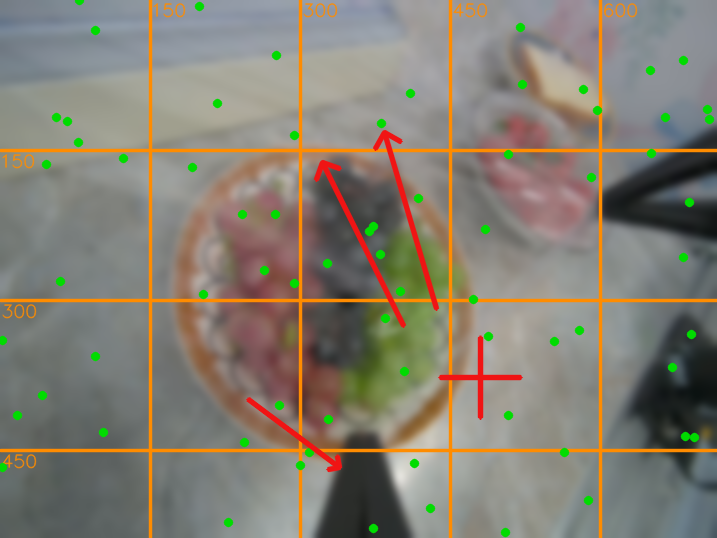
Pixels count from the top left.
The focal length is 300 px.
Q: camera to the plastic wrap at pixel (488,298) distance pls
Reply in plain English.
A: Roughly 28.3 centimetres from the viewpoint.
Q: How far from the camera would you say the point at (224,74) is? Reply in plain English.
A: Depth: 22.4 centimetres.
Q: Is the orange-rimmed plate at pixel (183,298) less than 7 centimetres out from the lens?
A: No.
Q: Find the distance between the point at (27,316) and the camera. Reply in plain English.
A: The point at (27,316) sits about 16.2 centimetres away.
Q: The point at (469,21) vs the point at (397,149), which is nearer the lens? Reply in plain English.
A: the point at (397,149)
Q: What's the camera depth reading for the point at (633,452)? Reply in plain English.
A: It's about 27.7 centimetres away.
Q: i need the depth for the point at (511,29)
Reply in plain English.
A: Its depth is about 53.4 centimetres.
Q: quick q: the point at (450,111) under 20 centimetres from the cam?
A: No.
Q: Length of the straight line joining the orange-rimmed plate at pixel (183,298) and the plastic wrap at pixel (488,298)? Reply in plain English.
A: I'd say 24.9 centimetres.
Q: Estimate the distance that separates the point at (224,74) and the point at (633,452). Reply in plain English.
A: About 46.8 centimetres apart.
